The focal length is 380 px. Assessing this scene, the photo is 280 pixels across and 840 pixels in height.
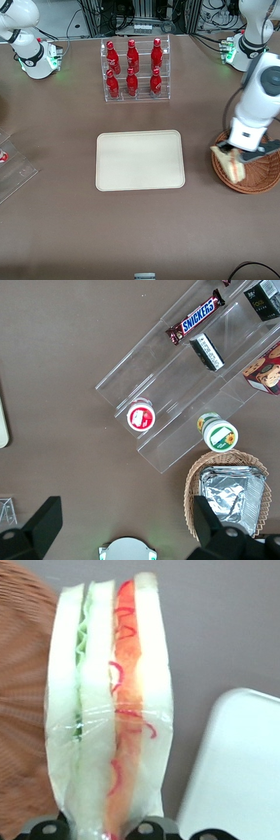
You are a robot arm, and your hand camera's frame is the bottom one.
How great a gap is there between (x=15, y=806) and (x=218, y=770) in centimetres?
22.0

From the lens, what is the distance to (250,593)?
0.41 meters

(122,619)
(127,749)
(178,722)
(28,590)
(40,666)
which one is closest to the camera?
(127,749)

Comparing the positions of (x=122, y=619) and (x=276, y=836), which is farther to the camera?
(x=276, y=836)

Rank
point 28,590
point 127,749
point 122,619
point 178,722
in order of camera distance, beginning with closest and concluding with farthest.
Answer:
point 127,749 → point 122,619 → point 28,590 → point 178,722

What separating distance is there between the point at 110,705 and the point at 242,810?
0.34 metres

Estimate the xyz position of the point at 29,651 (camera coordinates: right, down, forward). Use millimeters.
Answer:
(-116, -51, 391)

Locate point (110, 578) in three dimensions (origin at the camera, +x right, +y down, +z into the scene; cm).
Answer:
(-3.2, -13.0, 39.8)

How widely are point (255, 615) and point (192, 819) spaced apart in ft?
0.78

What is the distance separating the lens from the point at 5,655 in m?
0.39

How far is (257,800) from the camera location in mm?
434

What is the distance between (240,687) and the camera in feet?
1.38

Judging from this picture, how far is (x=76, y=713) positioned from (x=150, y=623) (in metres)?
0.05

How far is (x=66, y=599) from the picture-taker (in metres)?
0.17

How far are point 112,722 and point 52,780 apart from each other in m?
0.03

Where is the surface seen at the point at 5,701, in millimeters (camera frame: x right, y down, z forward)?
(-142, 1, 397)

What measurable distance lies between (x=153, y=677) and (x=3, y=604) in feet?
0.97

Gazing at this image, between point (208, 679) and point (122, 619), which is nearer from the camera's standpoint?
point (122, 619)

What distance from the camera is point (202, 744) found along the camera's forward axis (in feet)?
1.39

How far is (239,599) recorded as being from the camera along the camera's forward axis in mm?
408

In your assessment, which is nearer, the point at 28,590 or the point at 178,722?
the point at 28,590

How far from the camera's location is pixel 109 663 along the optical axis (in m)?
0.15

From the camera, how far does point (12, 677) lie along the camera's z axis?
1.292 feet
